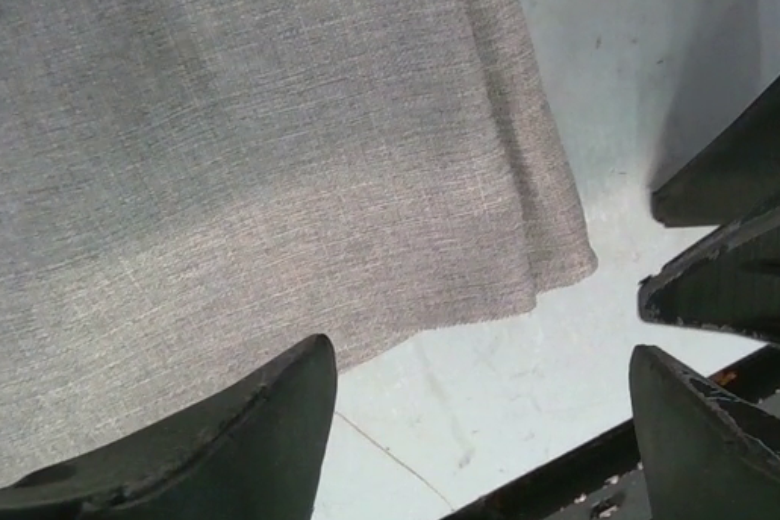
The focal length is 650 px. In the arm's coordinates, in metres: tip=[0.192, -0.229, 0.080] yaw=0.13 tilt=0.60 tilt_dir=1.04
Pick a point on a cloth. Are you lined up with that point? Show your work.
Cloth: at (199, 134)
Spot straight below the gripper: (393, 255)
Offset right in the image ~ -0.052 m
Offset up in the image ~ 0.043 m
Image right, in the arm's axes = (cos(yaw), sin(yaw)) = (cos(0.13), sin(0.13)) = (0.992, 0.130)
Image up, in the arm's axes = (-sin(yaw), cos(yaw)) = (-0.130, 0.992)
Move = offset right * image right + offset up * image up = -0.052 * (0.992, 0.130) + 0.043 * (-0.130, 0.992) = (-0.057, 0.036) m
New position = tip + move = (0.192, -0.229) + (-0.057, 0.036) = (0.135, -0.193) m
Distance to move = sqrt((-0.057)**2 + 0.036**2) = 0.067 m
Lined up (within 0.02 m)? 0.067 >= 0.02, so no
